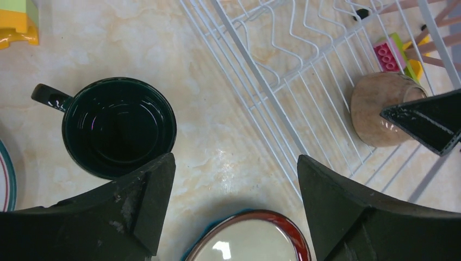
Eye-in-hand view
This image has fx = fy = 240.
Q1. Suppose the fingertips of the gripper sit at the origin. Along the camera axes, x right, y down, z forward, where is the teal mug, in metres?
A1. (-0.131, -0.031, 0.118)

